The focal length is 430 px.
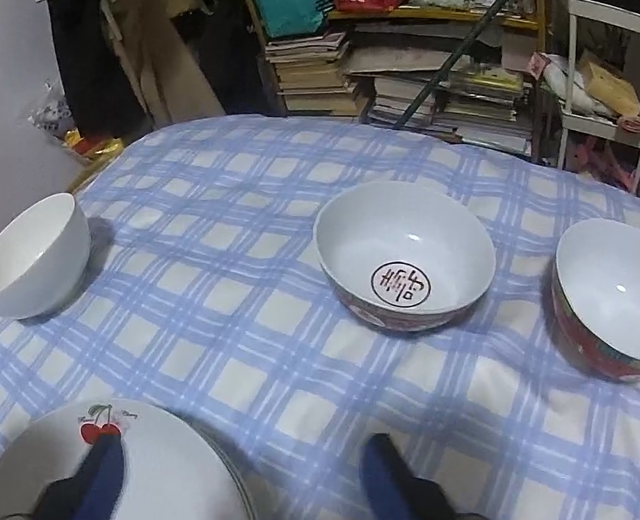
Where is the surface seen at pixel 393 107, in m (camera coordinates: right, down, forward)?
(0.193, -0.383, 1.025)

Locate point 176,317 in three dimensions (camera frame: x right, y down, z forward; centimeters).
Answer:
(-10.6, 4.2, 30.3)

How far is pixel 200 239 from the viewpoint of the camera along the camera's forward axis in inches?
14.40

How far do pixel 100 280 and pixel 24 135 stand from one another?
0.995 m

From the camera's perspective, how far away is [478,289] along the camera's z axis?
247 millimetres

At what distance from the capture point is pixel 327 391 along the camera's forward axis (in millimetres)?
246

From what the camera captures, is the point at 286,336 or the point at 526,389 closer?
the point at 526,389

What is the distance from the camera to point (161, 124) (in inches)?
43.78

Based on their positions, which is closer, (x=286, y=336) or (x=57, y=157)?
(x=286, y=336)

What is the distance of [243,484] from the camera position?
20.9 cm

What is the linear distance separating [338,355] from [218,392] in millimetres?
79

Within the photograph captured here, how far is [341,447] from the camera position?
0.727 feet

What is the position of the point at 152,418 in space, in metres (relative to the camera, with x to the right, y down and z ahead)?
(-0.093, 0.087, 0.215)

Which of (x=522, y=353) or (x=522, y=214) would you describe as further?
(x=522, y=214)

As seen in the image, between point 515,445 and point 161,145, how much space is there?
53.7 cm

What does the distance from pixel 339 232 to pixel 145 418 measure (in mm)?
172

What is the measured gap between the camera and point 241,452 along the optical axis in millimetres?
227

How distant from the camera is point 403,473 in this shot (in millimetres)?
90

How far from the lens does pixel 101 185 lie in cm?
51.2

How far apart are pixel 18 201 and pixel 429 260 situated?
3.982 ft

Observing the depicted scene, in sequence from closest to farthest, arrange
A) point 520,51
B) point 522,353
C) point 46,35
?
point 522,353
point 520,51
point 46,35

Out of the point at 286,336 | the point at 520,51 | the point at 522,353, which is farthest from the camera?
the point at 520,51

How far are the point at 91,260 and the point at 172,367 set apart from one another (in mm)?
175
